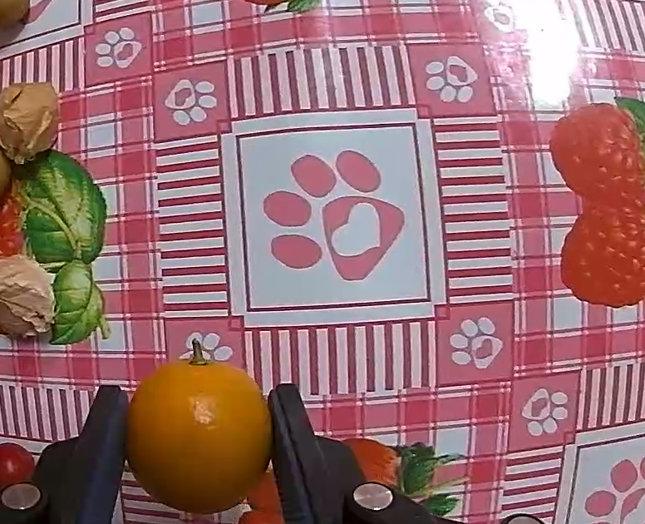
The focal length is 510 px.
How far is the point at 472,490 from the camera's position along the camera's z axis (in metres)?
0.179

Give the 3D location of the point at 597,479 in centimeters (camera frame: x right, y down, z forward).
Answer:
(12.0, 8.6, 17.8)

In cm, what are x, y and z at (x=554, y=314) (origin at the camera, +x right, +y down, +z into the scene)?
(8.9, 1.9, 17.9)

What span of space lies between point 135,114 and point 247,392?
0.409ft

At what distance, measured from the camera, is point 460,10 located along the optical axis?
0.179 meters

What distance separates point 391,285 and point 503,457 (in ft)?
0.265

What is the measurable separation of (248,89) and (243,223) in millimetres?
50

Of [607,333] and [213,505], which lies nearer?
[213,505]

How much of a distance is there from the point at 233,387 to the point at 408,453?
0.098 metres

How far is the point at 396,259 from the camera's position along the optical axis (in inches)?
7.07

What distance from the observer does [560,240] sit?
178mm

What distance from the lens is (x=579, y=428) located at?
0.178 metres

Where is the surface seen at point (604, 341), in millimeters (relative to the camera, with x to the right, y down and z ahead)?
(113, 29, 178)

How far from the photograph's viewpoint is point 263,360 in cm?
18.0

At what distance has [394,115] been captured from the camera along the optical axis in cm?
18.0

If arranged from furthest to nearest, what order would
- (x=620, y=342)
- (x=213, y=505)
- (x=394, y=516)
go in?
(x=620, y=342)
(x=213, y=505)
(x=394, y=516)

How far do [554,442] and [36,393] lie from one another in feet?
0.694

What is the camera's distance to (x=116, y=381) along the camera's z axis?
0.183m

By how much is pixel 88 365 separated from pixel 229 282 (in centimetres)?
6.7

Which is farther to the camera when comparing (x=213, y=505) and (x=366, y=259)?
(x=366, y=259)

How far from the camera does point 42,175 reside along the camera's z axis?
18.3 centimetres

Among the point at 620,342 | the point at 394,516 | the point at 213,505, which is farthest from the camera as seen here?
the point at 620,342

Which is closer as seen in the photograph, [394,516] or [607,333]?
[394,516]
